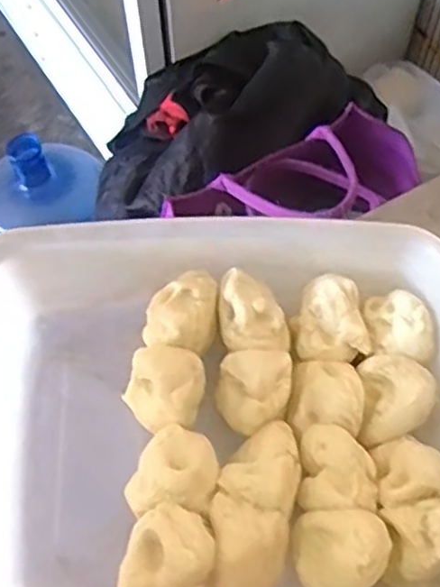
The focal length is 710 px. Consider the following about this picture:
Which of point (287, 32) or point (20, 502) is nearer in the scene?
point (20, 502)

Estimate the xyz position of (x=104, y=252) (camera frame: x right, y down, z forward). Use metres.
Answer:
(-0.083, -0.029, 0.513)

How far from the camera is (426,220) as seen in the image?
0.625 meters

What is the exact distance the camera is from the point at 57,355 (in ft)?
1.835

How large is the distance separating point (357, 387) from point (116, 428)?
0.597 feet

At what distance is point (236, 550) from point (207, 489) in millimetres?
47

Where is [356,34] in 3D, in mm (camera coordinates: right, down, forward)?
(237, -446, 1246)

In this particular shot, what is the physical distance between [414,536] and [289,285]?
0.691 feet

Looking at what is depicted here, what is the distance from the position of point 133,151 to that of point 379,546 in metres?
0.792

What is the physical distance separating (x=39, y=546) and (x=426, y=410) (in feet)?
0.951

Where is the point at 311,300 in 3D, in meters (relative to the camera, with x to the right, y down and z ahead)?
(0.068, 0.006, 0.524)

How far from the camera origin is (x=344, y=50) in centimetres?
126.5

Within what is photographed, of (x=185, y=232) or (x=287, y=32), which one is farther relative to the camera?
(x=287, y=32)

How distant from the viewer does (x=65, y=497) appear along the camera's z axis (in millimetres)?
511

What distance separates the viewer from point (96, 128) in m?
1.825

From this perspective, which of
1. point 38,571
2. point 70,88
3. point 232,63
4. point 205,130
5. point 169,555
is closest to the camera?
point 169,555

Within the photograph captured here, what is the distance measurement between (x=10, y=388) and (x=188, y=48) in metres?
0.703

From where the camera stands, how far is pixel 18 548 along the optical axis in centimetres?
48.3

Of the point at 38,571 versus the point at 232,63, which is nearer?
the point at 38,571

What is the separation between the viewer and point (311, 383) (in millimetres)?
504

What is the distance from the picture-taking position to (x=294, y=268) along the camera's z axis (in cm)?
54.4

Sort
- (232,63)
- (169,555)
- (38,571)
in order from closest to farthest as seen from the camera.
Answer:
1. (169,555)
2. (38,571)
3. (232,63)

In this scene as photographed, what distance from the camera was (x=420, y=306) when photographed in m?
0.514
